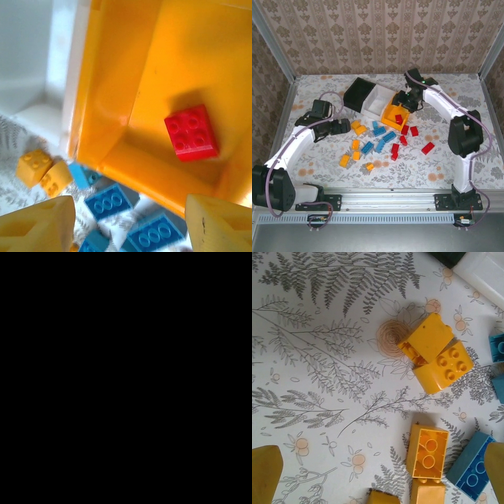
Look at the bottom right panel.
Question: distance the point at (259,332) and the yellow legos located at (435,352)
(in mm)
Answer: about 164 mm

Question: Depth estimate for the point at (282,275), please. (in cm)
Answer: about 19.2 cm

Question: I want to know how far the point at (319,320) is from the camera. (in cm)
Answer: about 19.9 cm

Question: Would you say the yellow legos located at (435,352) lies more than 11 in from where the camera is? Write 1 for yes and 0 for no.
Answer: 0

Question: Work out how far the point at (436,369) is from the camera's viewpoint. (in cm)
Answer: about 20.4 cm

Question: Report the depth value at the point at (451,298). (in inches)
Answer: about 9.0 in

